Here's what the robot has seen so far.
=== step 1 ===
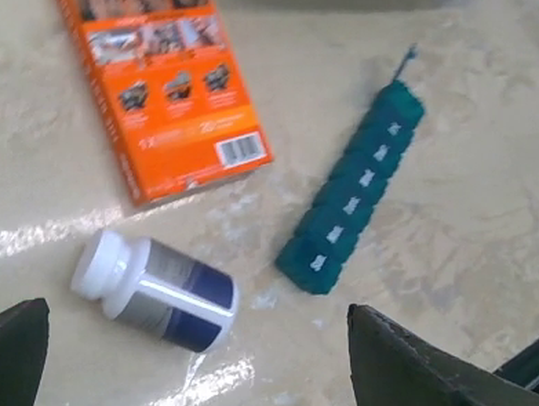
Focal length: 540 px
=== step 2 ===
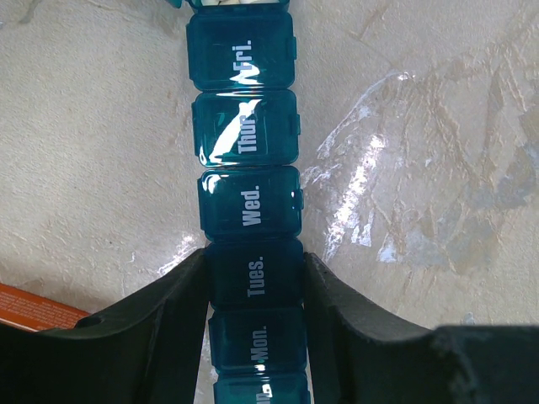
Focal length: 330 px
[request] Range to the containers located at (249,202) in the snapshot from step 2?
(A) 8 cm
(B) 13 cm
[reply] (B) 13 cm
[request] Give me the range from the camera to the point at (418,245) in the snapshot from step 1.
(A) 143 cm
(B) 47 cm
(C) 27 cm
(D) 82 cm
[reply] (B) 47 cm
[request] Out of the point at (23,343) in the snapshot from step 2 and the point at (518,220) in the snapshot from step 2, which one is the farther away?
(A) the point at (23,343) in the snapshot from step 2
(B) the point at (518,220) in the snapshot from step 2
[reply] (B) the point at (518,220) in the snapshot from step 2
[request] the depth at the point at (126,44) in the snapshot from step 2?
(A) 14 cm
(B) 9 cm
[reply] (A) 14 cm
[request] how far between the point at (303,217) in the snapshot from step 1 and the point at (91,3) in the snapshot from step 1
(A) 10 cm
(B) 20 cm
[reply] (B) 20 cm
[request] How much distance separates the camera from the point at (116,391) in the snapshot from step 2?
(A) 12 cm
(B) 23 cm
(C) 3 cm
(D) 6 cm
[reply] (D) 6 cm
